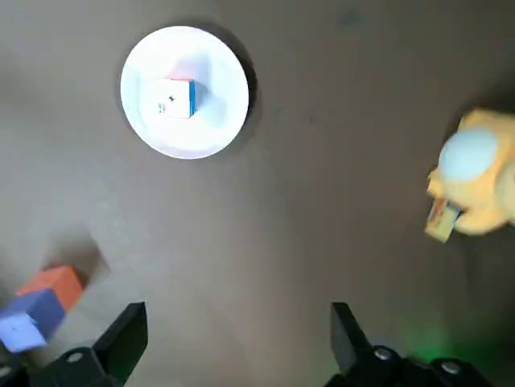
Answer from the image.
**Question:** How should the yellow plush at (472, 176) be displaced, using the camera's left/right, up/down and forward/back directions, so that it sits where the purple block at (33, 314) is?
[1] right 0.617 m; down 0.199 m; forward 0.038 m
[2] left 0.617 m; down 0.199 m; forward 0.038 m
[3] left 0.617 m; up 0.199 m; forward 0.038 m
[4] right 0.617 m; up 0.199 m; forward 0.038 m
**Answer:** 2

**Question:** The purple block at (33, 314) stays put; if you carried the white plate at (178, 52) there, would you move it right or left across the image?
[1] right
[2] left
**Answer:** 2

**Question:** To bring the white plate at (178, 52) to the orange block at (61, 280), should the robot move it toward the left or the right side of the image?
[1] left
[2] right
**Answer:** 1

**Question:** If the yellow plush were slid to the orange block at (61, 280), which way would it move in the image, down or up?
[1] up
[2] down
**Answer:** 2

**Question:** As seen in the frame, should the orange block at (61, 280) be carried up or down to reach the white plate at (178, 52)?
[1] up
[2] down
**Answer:** 1

**Question:** Is the white plate at (178, 52) less than 0.4 m wide?
[1] Yes
[2] No
**Answer:** 1

